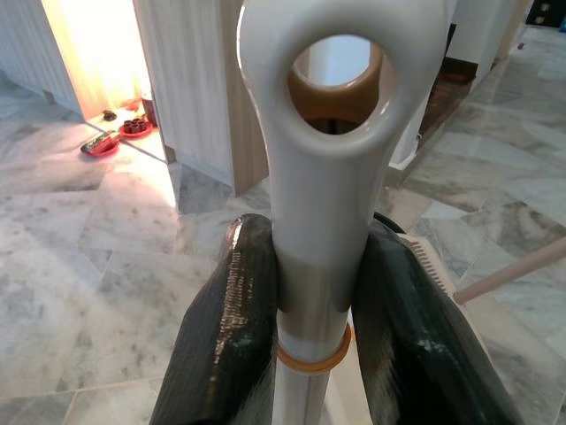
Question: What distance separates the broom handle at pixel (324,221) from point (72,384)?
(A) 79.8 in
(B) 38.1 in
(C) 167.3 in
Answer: B

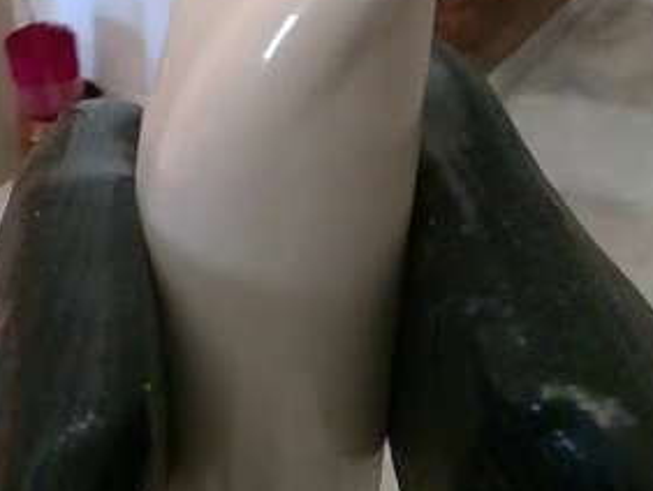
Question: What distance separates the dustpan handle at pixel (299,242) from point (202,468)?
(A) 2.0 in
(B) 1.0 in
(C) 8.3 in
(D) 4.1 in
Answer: B

